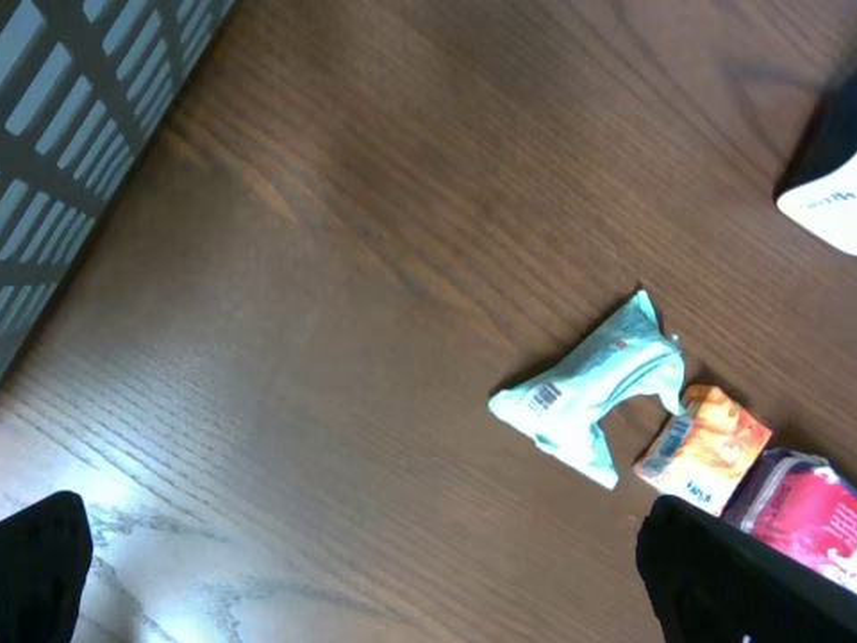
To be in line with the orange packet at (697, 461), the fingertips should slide two hundred twelve millimetres to the right.
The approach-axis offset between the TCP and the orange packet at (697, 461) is two hundred sixteen millimetres.
